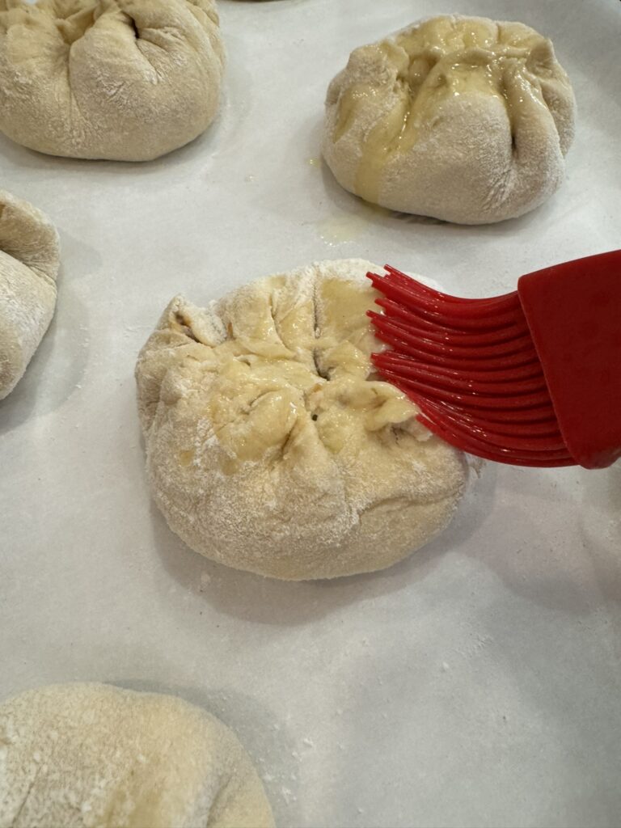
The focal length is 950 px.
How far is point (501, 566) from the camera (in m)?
0.28
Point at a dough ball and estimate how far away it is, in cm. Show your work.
Location: (288, 432)
Opposite edges: (174, 300), (400, 558)
Size in pixels = √((400 − 174)² + (558 − 300)²) = 343 px
Actual size ≈ 9.0 cm
Depth = focal length × actual size ÷ size in pixels = 950 × 9.0 ÷ 343 = 24.9 cm
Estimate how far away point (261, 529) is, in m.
0.24
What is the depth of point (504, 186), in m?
0.32
